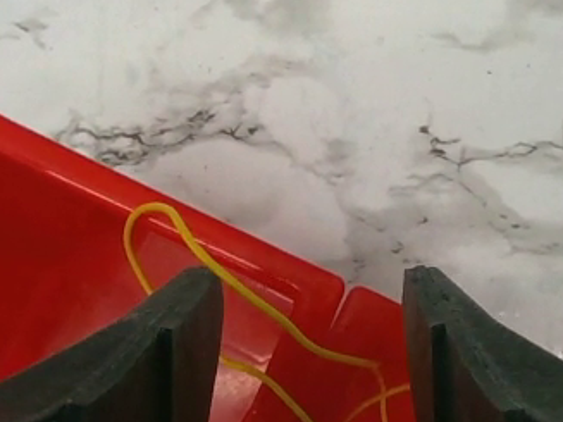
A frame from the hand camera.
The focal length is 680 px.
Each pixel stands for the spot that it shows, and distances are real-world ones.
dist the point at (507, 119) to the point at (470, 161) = 2.1 cm
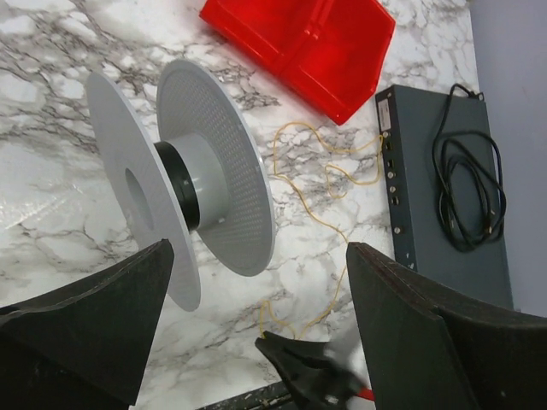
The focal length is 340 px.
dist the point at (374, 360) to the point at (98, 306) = 9.0 cm
